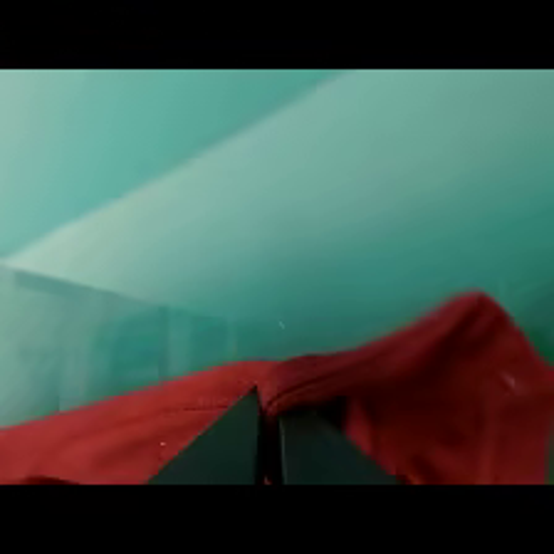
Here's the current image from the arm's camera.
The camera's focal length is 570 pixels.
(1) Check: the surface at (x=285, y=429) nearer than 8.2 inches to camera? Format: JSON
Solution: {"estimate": true}
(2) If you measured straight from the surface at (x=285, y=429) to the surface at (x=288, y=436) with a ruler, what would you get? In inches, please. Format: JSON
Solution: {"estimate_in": 0.2}
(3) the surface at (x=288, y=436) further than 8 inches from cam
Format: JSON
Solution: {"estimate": false}
